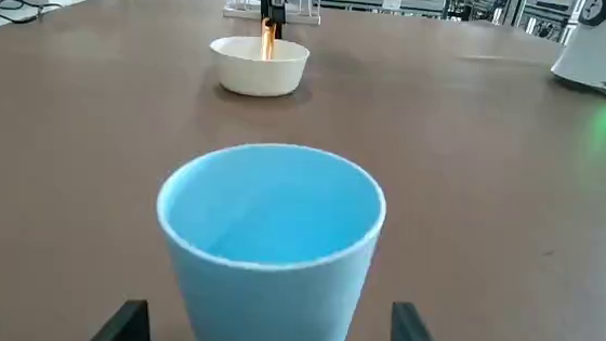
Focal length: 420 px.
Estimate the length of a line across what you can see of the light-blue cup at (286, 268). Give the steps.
Physical size ≈ 6.4 cm
Opposite edges: (184, 300), (375, 241)
Apparent size = √((375 − 184)² + (300 − 241)²) = 200 px
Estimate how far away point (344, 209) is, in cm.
16.2
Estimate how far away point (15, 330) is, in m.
0.18
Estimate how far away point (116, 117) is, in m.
0.40
